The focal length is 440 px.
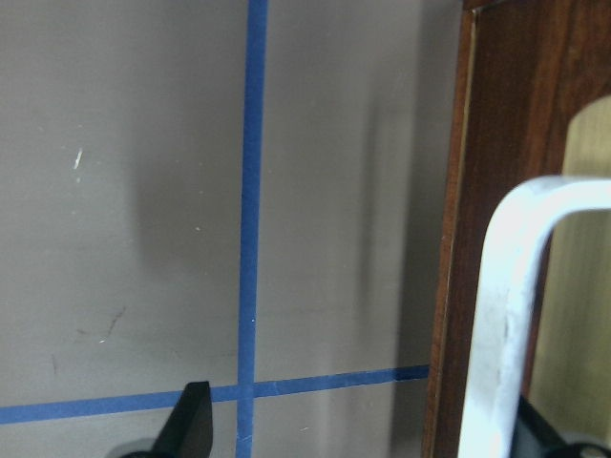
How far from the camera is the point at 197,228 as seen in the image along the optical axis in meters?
0.239

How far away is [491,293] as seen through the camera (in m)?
0.133

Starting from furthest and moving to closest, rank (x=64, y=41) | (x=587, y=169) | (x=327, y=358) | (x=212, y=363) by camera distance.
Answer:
1. (x=327, y=358)
2. (x=212, y=363)
3. (x=64, y=41)
4. (x=587, y=169)

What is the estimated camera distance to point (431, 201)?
280 millimetres

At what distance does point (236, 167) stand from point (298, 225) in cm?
4.9

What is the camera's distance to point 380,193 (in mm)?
268

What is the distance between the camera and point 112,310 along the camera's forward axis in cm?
23.6

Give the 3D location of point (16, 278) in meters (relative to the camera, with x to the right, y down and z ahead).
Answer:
(-0.144, 0.023, 0.218)

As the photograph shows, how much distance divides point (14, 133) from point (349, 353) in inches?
8.69

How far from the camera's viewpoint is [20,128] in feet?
0.673

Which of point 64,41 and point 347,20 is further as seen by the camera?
point 347,20

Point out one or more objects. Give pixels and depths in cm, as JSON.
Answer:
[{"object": "white handle", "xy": [516, 315], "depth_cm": 12.6}]

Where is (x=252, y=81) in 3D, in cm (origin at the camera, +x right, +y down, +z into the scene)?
(-2.9, -7.8, 23.1)

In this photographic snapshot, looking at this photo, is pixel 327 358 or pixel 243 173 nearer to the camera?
pixel 243 173

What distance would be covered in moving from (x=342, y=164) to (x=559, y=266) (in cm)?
13.0

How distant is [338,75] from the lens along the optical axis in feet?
0.802

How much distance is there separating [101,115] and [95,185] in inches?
1.34

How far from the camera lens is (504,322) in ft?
0.416
